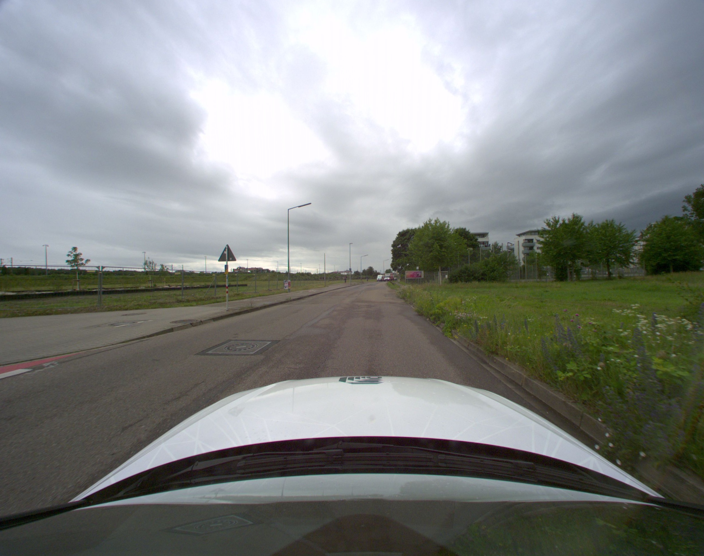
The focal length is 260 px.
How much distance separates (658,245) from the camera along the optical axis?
37.5m

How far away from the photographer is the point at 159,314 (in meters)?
10.1

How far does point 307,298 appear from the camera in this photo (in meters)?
19.3

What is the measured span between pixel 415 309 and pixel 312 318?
167 inches

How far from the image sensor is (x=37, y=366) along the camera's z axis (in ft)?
14.8

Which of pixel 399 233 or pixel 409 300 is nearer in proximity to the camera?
pixel 409 300

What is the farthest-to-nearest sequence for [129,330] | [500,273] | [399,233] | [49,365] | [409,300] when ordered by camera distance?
[399,233] → [500,273] → [409,300] → [129,330] → [49,365]

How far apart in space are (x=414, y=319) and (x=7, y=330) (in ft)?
39.0

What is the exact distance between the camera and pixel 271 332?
707 centimetres

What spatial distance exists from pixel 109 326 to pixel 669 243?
6074 centimetres

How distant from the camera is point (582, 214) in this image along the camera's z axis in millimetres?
33581

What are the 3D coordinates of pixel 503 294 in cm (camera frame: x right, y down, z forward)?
(840, 102, 1505)

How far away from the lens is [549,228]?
3575cm

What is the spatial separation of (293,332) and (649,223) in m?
58.4

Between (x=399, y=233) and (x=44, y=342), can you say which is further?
(x=399, y=233)

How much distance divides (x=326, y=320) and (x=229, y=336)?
10.6 ft

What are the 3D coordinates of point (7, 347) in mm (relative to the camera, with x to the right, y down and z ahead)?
(-7368, 1481, 5552)

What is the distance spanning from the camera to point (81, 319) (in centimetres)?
907

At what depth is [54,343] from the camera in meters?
5.90

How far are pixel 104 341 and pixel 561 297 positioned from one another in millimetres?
17746

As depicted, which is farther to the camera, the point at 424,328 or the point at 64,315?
the point at 64,315

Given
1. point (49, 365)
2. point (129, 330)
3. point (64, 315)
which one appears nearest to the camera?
point (49, 365)

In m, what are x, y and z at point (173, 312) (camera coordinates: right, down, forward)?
(-7.35, 1.44, 10.56)
